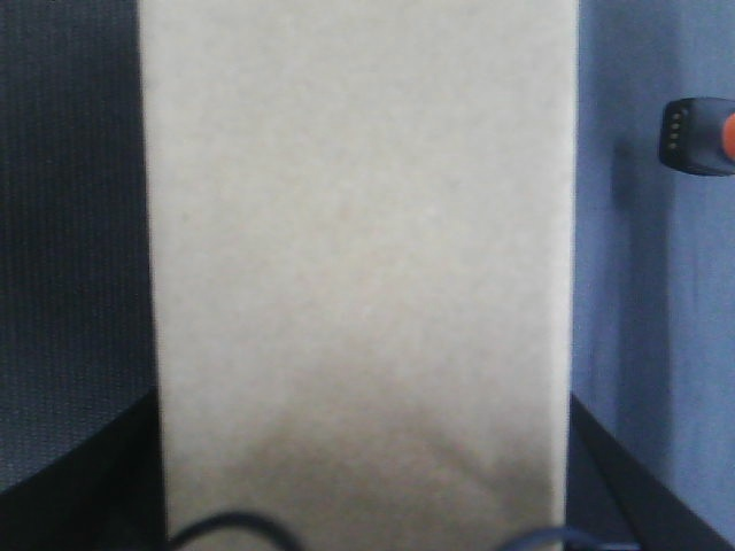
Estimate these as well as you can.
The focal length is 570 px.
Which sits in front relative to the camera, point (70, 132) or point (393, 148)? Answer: Point (393, 148).
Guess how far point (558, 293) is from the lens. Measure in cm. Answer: Roughly 7.4 cm.
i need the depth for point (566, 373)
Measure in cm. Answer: Roughly 7.5 cm.
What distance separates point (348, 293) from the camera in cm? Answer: Roughly 7.4 cm.
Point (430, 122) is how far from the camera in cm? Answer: Roughly 7.3 cm.
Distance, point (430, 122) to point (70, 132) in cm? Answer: Roughly 10.8 cm.
